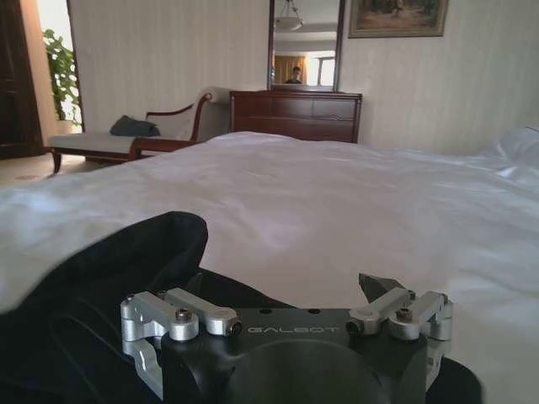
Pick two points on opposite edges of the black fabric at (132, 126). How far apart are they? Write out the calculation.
Physical size ≈ 44.0 cm
Edge pixels: (114, 125), (157, 128)
Size in pixels = √((157 − 114)² + (128 − 125)²) = 43 px
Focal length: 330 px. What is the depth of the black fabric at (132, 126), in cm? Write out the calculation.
Depth = focal length × physical size / size in pixels = 330 × 44.0 / 43 = 337.7 cm
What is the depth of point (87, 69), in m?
3.797
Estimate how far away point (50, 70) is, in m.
4.377
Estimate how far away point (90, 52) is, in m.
3.731
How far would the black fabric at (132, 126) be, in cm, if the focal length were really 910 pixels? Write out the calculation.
Depth = focal length × physical size / size in pixels = 910 × 44.0 / 43 = 931.2 cm
